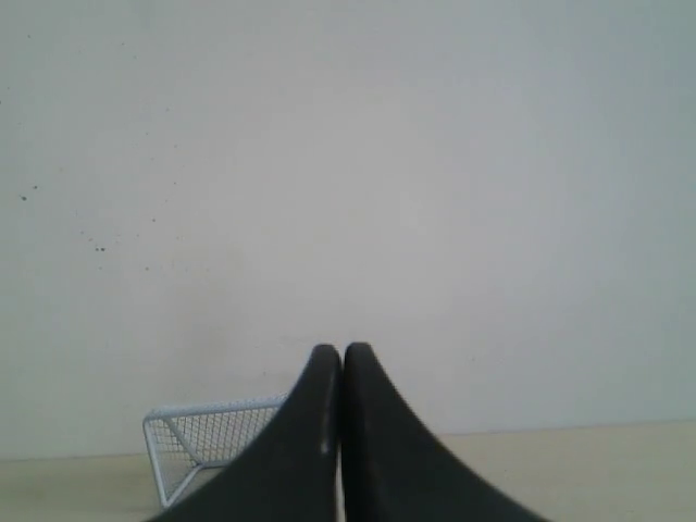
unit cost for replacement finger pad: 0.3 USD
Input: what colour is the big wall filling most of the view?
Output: The wall is a pale grey or off-white.
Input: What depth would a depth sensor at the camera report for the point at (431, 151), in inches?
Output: Somewhere near 25.8 inches.
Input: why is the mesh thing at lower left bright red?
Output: It isn't red, it's whitish grey.
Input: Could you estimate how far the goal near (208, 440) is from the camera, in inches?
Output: Estimated at 29.9 inches.
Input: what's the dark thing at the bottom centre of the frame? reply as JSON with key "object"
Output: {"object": "gripper fingers"}
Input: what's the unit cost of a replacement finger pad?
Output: A replacement finger pad costs 0.3 USD.
